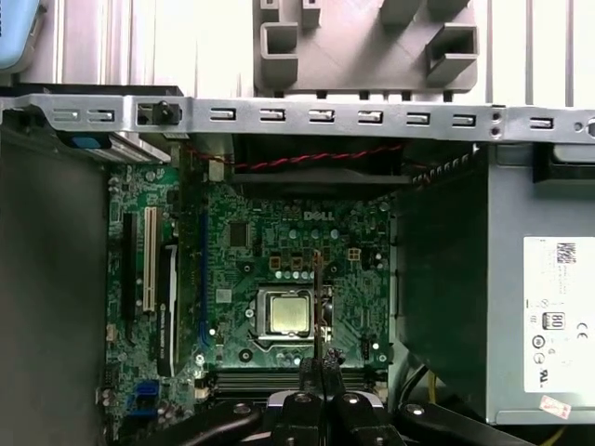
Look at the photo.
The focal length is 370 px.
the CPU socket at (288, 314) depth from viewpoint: 314 mm
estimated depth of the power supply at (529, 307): 183 mm
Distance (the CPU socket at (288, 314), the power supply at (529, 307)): 183 mm
